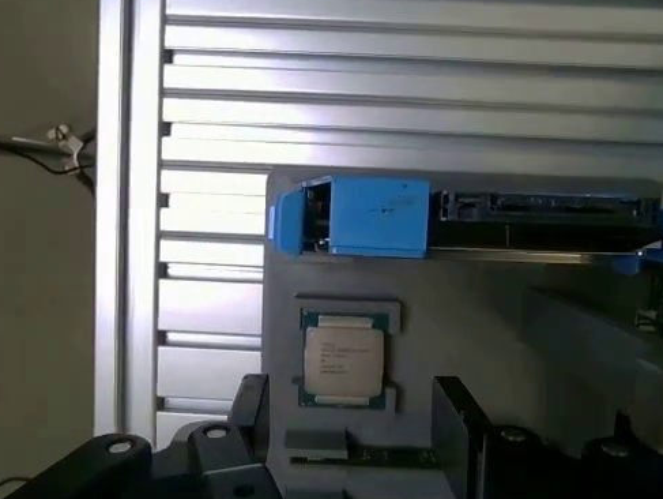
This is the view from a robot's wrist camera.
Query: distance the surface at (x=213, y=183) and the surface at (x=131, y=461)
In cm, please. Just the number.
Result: 21.5
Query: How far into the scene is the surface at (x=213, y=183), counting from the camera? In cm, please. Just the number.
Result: 29.3
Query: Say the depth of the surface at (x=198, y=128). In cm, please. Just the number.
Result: 29.1
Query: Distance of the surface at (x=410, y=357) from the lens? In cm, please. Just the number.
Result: 29.6
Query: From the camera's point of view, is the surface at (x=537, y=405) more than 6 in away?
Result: Yes
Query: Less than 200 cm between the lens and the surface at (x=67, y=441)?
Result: Yes
